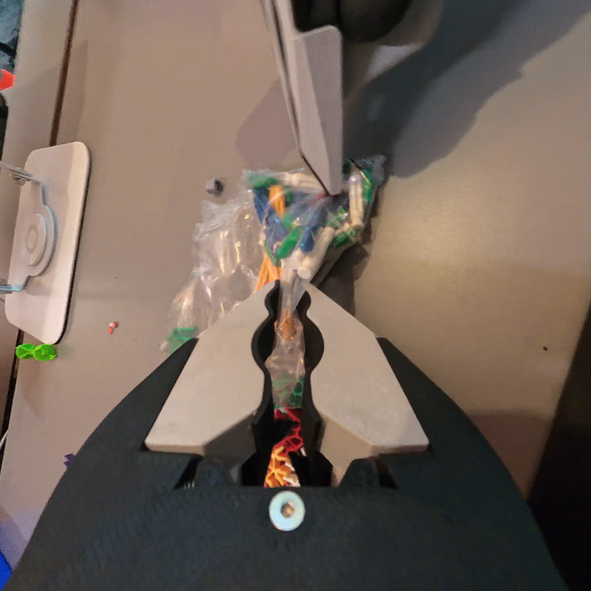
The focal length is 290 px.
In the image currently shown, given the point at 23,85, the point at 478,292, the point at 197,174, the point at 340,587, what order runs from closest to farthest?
the point at 340,587
the point at 478,292
the point at 197,174
the point at 23,85

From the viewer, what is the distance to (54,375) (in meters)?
0.310

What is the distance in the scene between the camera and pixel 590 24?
125 millimetres

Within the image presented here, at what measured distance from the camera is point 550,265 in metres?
0.121

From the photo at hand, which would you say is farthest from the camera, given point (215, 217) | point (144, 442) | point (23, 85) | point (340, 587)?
point (23, 85)

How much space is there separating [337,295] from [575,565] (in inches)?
5.37

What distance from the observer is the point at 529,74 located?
0.133 meters

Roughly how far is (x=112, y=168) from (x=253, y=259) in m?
0.221

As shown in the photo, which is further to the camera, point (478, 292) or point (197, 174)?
point (197, 174)

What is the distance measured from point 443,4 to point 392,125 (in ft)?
0.193

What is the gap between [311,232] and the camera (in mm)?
135

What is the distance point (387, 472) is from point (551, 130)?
0.154 meters

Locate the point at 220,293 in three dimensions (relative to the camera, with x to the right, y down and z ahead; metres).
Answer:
(-0.051, -0.001, 0.192)

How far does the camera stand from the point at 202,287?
0.202 metres

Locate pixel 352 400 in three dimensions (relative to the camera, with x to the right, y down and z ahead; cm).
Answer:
(1.4, 2.7, 7.2)

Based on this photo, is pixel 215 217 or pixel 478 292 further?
pixel 215 217

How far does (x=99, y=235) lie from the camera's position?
0.290 meters

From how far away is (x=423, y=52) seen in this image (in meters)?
0.156

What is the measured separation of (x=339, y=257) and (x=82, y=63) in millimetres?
396

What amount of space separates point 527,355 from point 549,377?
0.42 inches

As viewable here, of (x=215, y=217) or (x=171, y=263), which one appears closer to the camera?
(x=215, y=217)

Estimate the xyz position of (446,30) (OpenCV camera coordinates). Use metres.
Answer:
(0.074, -0.130, 0.152)

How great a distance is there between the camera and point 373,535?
4.4 centimetres
